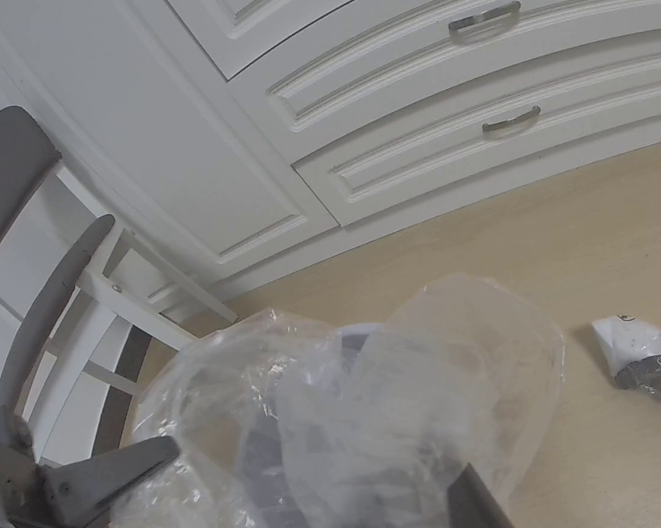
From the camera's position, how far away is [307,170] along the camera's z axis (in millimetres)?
592

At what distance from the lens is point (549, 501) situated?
24.0 centimetres

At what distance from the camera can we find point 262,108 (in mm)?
500

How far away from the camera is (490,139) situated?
483mm

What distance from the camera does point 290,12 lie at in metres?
0.391

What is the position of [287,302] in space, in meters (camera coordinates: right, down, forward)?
(-0.110, 0.094, 0.789)

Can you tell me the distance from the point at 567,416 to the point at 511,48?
0.529 meters

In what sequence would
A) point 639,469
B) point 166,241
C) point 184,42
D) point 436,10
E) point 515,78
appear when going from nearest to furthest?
1. point 639,469
2. point 436,10
3. point 515,78
4. point 184,42
5. point 166,241

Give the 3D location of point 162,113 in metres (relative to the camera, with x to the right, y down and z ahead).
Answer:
(-0.320, -0.271, 0.532)

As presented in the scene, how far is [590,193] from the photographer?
0.438 meters

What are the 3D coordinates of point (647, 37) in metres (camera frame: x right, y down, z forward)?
(0.474, -0.393, 0.260)

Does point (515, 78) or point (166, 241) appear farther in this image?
point (166, 241)

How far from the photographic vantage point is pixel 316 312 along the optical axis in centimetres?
69.7

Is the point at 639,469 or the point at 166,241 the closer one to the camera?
the point at 639,469

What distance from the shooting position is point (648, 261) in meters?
0.309

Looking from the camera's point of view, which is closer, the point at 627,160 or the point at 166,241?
the point at 627,160

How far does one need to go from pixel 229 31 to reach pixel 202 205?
367 mm

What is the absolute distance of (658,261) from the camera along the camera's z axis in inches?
11.65

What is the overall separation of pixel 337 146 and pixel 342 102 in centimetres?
8.6

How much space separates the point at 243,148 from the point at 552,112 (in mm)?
562

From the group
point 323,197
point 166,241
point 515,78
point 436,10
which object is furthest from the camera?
point 166,241

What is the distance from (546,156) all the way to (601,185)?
0.123 m

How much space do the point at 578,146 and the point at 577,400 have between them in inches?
18.78
